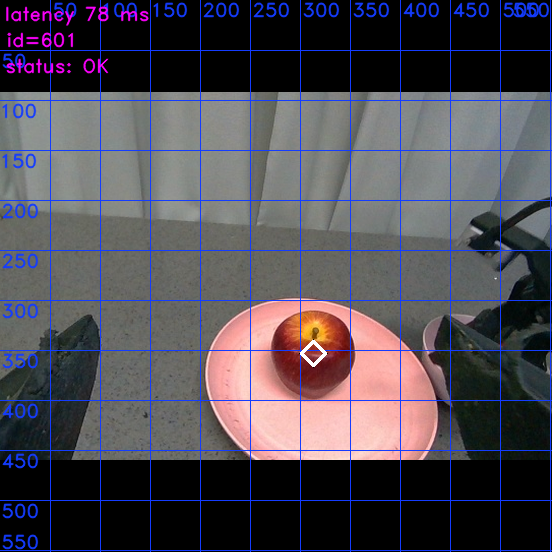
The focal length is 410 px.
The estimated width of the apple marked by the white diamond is 7.8 centimetres.
